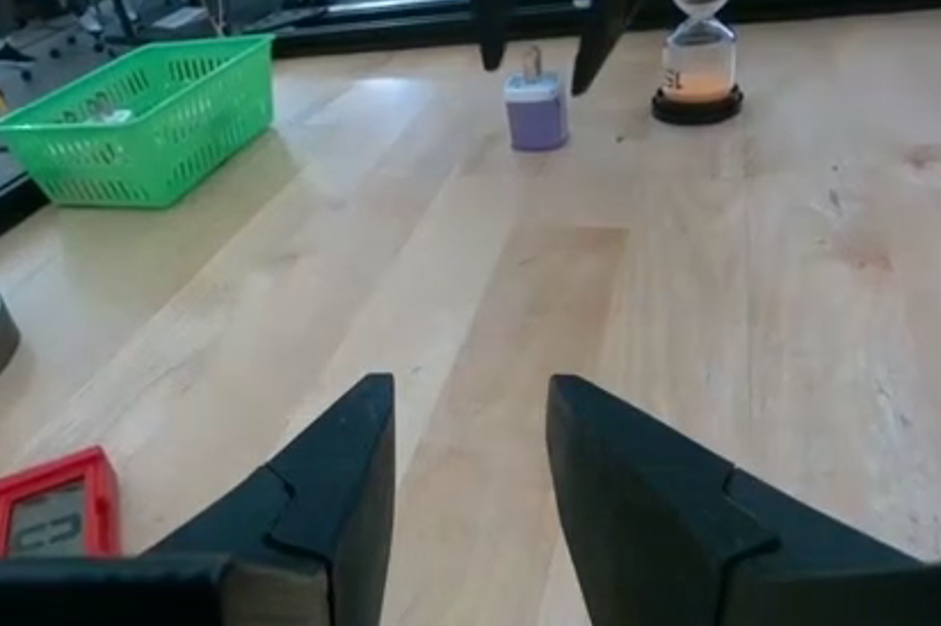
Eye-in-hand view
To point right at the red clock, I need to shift 0.112 m to the left and 0.082 m down.
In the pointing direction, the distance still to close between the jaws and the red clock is 0.082 m.
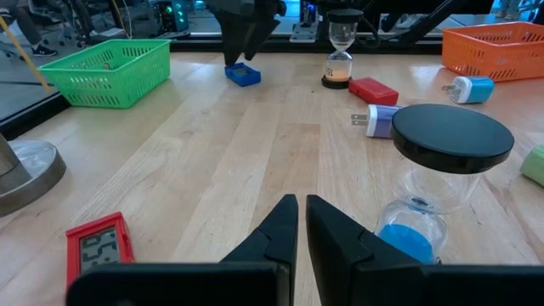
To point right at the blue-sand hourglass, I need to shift 0.060 m to the right and 0.024 m up.
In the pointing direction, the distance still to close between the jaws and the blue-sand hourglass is 0.006 m.
